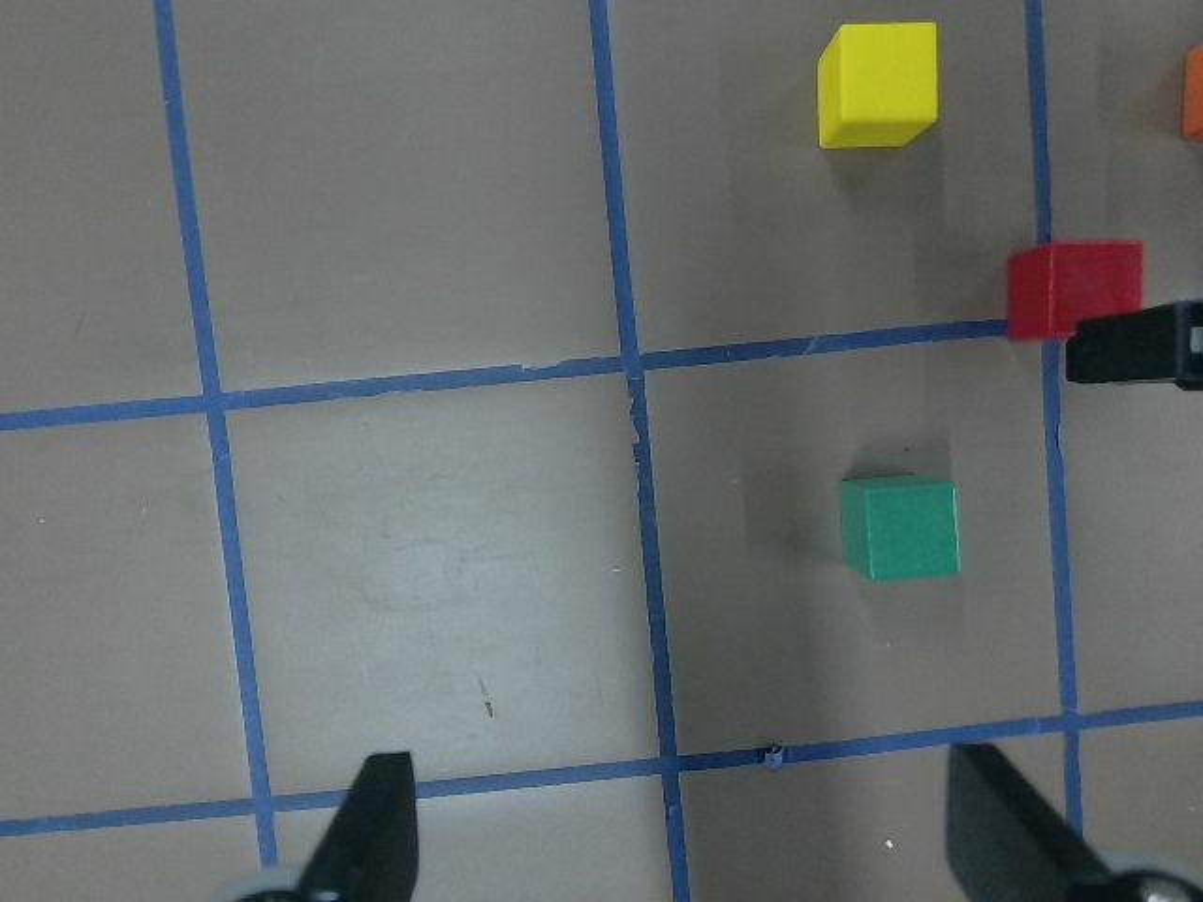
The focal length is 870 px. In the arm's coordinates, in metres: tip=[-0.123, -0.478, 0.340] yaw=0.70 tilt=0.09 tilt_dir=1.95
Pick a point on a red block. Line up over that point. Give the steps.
Red block: at (1062, 282)
Where the gripper would land: (617, 537)
Error right in the picture: about 0.231 m
Error up in the picture: about 0.132 m
Picture right, in the arm's axes = (cos(yaw), sin(yaw)) = (cos(0.70), sin(0.70)) = (0.765, 0.644)
Picture up, in the arm's axes = (-sin(yaw), cos(yaw)) = (-0.644, 0.765)
Move = error right * picture right + error up * picture up = 0.231 * (0.765, 0.644) + 0.132 * (-0.644, 0.765) = (0.092, 0.250) m
New position = tip + move = (-0.123, -0.478) + (0.092, 0.250) = (-0.031, -0.228) m
Distance to move = sqrt(0.092^2 + 0.250^2) = 0.266 m
Lined up already (within 0.02 m)? 0.266 >= 0.02, so no
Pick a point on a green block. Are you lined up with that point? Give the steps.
Green block: at (899, 517)
Where the gripper would land: (617, 537)
Error right in the picture: about 0.147 m
Error up in the picture: about 0.013 m
Picture right, in the arm's axes = (cos(yaw), sin(yaw)) = (cos(0.70), sin(0.70)) = (0.765, 0.644)
Picture up, in the arm's axes = (-sin(yaw), cos(yaw)) = (-0.644, 0.765)
Move = error right * picture right + error up * picture up = 0.147 * (0.765, 0.644) + 0.013 * (-0.644, 0.765) = (0.104, 0.105) m
New position = tip + move = (-0.123, -0.478) + (0.104, 0.105) = (-0.019, -0.373) m
Distance to move = sqrt(0.104^2 + 0.105^2) = 0.148 m
Lined up (within 0.02 m)? 0.148 >= 0.02, so no
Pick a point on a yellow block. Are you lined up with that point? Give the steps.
Yellow block: at (878, 70)
Where the gripper would land: (617, 537)
Error right in the picture: about 0.135 m
Error up in the picture: about 0.239 m
Picture right, in the arm's axes = (cos(yaw), sin(yaw)) = (cos(0.70), sin(0.70)) = (0.765, 0.644)
Picture up, in the arm's axes = (-sin(yaw), cos(yaw)) = (-0.644, 0.765)
Move = error right * picture right + error up * picture up = 0.135 * (0.765, 0.644) + 0.239 * (-0.644, 0.765) = (-0.051, 0.270) m
New position = tip + move = (-0.123, -0.478) + (-0.051, 0.270) = (-0.174, -0.208) m
Distance to move = sqrt((-0.051)^2 + 0.270^2) = 0.275 m
Lined up (within 0.02 m)? 0.275 >= 0.02, so no
